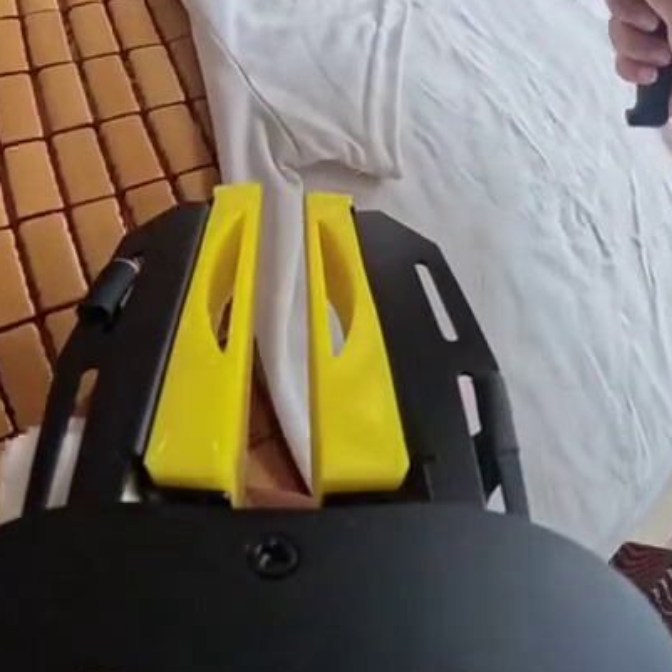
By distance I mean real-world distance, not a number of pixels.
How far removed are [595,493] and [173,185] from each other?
1.010ft

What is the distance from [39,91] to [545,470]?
344 millimetres

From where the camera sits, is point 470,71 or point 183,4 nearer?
point 183,4

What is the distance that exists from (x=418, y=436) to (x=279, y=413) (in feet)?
0.466

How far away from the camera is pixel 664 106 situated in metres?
0.206

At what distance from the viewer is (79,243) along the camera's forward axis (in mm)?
185

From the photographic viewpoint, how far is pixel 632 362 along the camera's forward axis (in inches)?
12.16

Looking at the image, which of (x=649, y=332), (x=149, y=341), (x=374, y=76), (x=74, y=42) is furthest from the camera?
(x=649, y=332)

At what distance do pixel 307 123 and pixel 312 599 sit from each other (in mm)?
234

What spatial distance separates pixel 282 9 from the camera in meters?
0.244

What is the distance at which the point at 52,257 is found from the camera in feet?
0.590

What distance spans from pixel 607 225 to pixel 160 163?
1.023ft

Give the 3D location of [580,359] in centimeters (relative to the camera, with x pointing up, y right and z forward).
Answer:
(-2.3, 15.6, 29.0)

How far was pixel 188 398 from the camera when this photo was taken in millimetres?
75

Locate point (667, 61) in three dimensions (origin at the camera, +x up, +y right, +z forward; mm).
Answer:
(125, 179, 183)

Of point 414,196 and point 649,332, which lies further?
point 649,332

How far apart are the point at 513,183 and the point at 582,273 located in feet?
0.259

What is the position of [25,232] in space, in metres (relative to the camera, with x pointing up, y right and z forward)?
(0.037, -0.135, 0.176)

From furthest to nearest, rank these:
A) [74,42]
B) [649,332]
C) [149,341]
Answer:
[649,332], [74,42], [149,341]

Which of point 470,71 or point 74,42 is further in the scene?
point 470,71

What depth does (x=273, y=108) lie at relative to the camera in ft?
0.755

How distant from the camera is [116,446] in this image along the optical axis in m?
0.067

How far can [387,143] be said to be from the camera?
25.5cm
